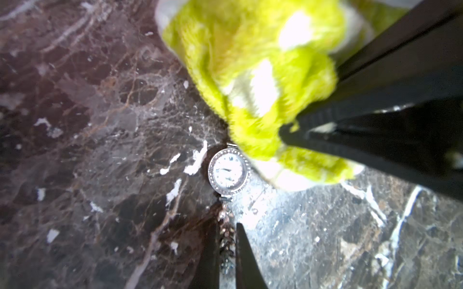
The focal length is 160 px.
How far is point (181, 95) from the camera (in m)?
0.10
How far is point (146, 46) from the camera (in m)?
0.10
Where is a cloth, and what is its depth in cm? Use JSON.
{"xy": [259, 52], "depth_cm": 5.9}
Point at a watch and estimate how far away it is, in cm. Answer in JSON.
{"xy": [229, 171], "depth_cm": 9.9}
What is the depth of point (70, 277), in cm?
8.3
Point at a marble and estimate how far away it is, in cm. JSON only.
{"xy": [103, 109], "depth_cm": 8.9}
